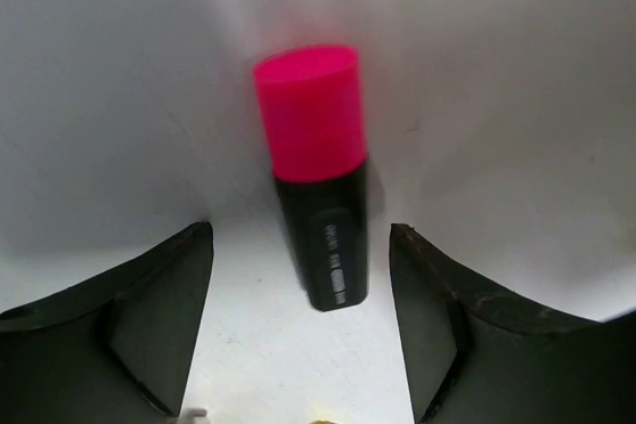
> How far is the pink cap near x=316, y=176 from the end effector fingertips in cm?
3.4
